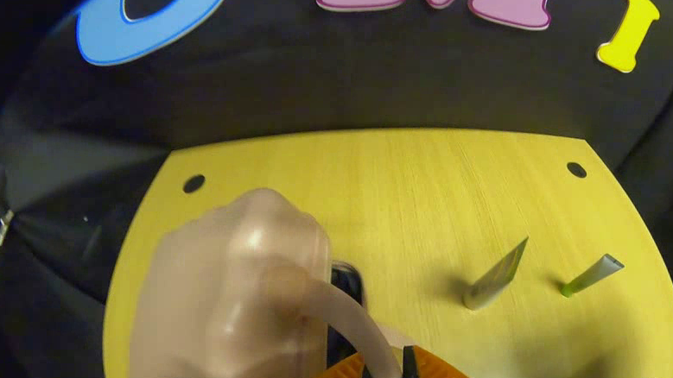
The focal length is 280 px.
Which object has the greater depth, the curved pink handle near (x=350, y=323) or the yellow wooden table near (x=409, y=192)? yellow wooden table
What's the depth of the pink suitcase near (x=229, y=323) in this frame? (in cm) Number only. 11.6
Distance from camera to the surface at (x=170, y=159) minus distance to the pale tube near (x=497, y=284): what is it? (in cm) Number only. 36.0
Which of the surface at (x=378, y=82) or the surface at (x=280, y=305) is the shorter distance from the camera? surface at (x=280, y=305)
Of the surface at (x=255, y=255) and the surface at (x=250, y=179), which sits deeper in the scene? surface at (x=250, y=179)
Tell me the distance between the camera and the surface at (x=346, y=182). (in cm) Number only. 48.7
